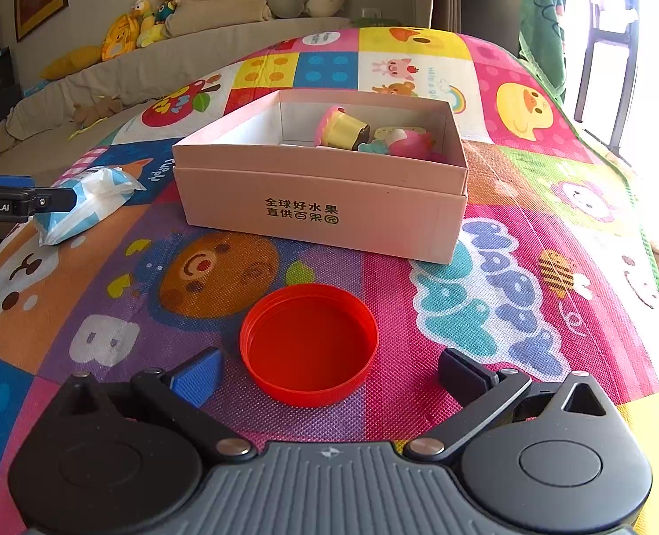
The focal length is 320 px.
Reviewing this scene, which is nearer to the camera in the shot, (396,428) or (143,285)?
(396,428)

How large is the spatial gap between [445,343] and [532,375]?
0.167 ft

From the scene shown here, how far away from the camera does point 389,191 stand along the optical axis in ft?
0.583

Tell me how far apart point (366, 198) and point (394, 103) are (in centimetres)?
19.1

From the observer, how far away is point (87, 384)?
2.74 inches

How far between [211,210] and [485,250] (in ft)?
0.645

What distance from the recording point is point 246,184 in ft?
0.658

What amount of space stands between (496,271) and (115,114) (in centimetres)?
148.5

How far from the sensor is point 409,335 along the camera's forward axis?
0.163 m

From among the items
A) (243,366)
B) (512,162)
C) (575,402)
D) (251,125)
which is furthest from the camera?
(512,162)

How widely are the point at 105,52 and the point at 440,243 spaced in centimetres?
189.5

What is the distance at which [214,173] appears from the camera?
0.201m

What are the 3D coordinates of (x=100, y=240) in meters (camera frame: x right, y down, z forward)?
(-0.200, -0.024, 0.235)

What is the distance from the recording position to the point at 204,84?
456 mm

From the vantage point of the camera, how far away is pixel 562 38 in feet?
2.821

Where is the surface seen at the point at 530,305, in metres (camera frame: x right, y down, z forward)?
(0.123, 0.023, 0.173)

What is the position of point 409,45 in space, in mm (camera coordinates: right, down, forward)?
(138, -385, 460)

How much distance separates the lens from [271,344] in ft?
0.461

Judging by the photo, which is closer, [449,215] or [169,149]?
[449,215]

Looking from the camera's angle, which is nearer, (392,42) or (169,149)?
(169,149)

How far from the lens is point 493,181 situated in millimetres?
299

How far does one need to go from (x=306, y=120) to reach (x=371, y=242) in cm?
21.7

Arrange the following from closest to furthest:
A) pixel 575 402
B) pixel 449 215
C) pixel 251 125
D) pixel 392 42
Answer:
pixel 575 402 < pixel 449 215 < pixel 251 125 < pixel 392 42
